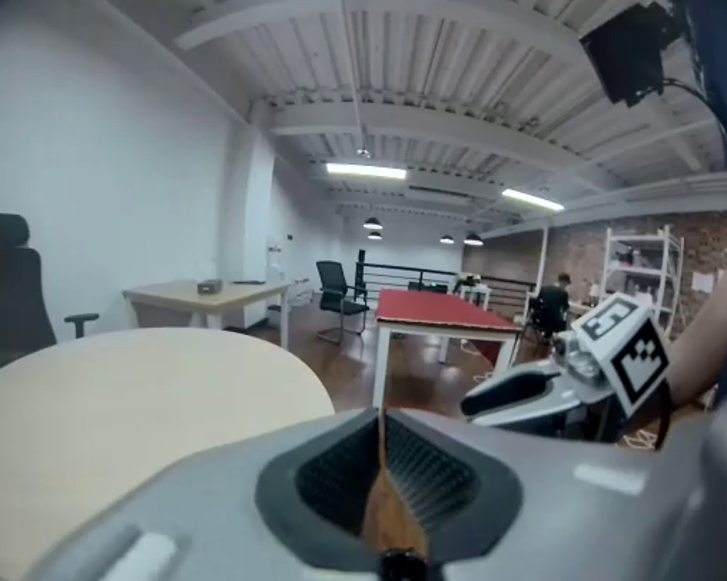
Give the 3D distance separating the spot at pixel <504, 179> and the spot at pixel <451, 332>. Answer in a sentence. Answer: The distance separating the spot at pixel <504, 179> and the spot at pixel <451, 332> is roughly 3.60m.
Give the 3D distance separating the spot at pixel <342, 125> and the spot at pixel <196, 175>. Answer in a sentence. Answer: The distance separating the spot at pixel <342, 125> and the spot at pixel <196, 175> is roughly 1.51m.
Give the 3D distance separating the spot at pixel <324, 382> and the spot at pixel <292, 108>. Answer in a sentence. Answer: The distance separating the spot at pixel <324, 382> and the spot at pixel <292, 108> is roughly 2.88m.
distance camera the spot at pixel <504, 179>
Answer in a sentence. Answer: The camera sees the spot at pixel <504, 179> at a depth of 3.07m.
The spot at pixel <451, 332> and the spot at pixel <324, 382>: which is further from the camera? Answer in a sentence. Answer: Out of the spot at pixel <451, 332> and the spot at pixel <324, 382>, the one further from the camera is the spot at pixel <324, 382>.
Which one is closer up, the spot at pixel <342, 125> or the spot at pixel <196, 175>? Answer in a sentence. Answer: Of the spot at pixel <196, 175> and the spot at pixel <342, 125>, the one nearer the lens is the spot at pixel <196, 175>.
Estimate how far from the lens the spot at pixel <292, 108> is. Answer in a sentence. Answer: The spot at pixel <292, 108> appears at a camera distance of 2.01m.
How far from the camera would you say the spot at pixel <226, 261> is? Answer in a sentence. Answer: The picture puts the spot at pixel <226, 261> at a depth of 2.14m.
